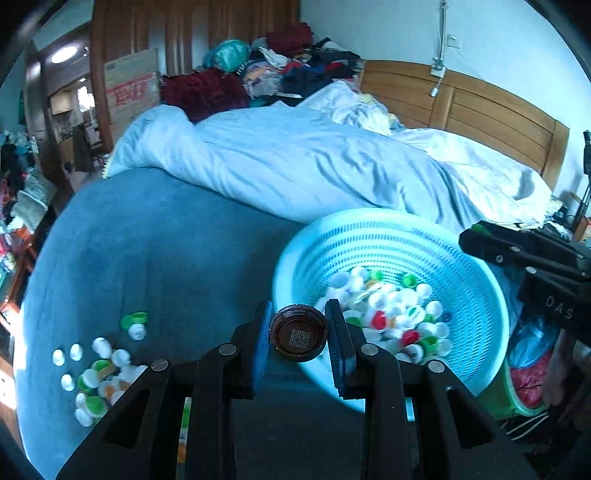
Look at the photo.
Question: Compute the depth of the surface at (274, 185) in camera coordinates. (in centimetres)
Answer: Its depth is about 58.0 centimetres.

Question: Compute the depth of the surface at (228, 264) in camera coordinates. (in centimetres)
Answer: Its depth is about 43.9 centimetres.

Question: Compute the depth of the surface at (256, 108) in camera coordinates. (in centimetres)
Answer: Its depth is about 105.2 centimetres.

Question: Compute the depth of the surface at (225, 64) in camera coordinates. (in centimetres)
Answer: Its depth is about 117.9 centimetres.

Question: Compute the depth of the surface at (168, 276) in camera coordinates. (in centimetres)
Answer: Its depth is about 40.5 centimetres.

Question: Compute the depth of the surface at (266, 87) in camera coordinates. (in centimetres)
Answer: Its depth is about 130.7 centimetres.

